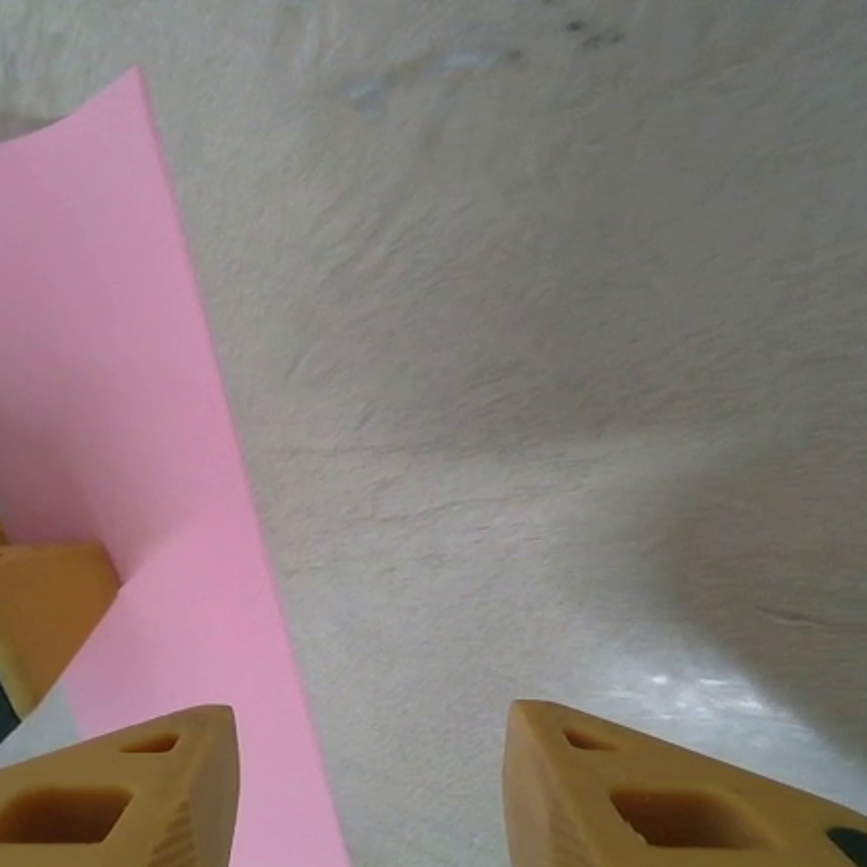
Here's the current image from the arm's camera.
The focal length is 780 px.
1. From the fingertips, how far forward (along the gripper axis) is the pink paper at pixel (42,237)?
121 mm
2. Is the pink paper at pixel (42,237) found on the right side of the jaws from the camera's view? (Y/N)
N
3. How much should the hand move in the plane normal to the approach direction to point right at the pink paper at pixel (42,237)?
81 mm to the left, 36 mm up
